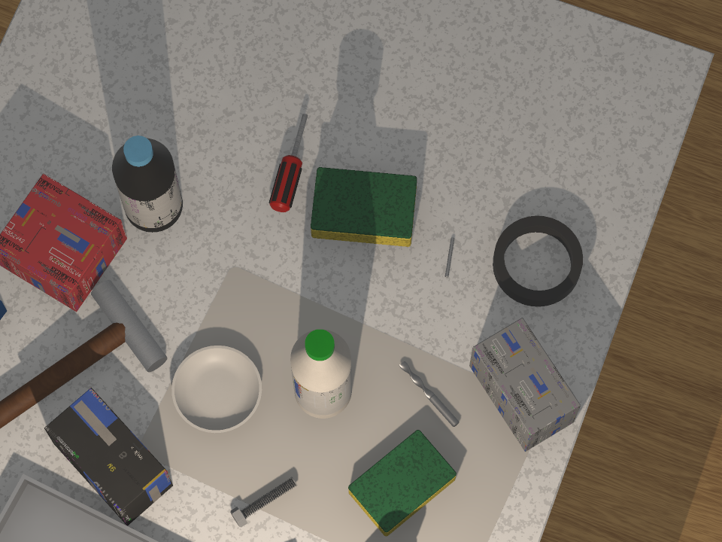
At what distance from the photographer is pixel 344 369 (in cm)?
217.7

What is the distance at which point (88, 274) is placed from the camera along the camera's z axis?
2.304m

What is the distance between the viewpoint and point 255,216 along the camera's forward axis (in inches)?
93.54

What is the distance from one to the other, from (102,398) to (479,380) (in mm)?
414

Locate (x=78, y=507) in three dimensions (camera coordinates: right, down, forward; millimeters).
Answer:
(-303, 254, 2260)

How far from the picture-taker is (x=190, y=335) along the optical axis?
2.333 metres

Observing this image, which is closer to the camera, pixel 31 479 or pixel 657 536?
pixel 31 479

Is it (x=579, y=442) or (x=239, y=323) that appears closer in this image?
(x=239, y=323)

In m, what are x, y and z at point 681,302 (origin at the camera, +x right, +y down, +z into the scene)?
(0.469, 0.046, 3.090)

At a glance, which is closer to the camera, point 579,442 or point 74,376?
point 74,376

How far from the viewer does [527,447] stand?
2.274 meters

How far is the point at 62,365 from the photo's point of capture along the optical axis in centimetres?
229.6

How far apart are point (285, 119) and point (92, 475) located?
479 millimetres

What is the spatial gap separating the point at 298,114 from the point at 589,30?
35.2 cm

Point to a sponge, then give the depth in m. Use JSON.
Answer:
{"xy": [401, 482], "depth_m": 2.252}

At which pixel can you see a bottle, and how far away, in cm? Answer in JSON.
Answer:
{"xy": [147, 184], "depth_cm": 224.5}

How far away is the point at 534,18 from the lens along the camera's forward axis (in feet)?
8.038

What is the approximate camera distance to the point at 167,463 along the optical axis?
2.288m

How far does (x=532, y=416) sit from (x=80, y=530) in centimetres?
50.0
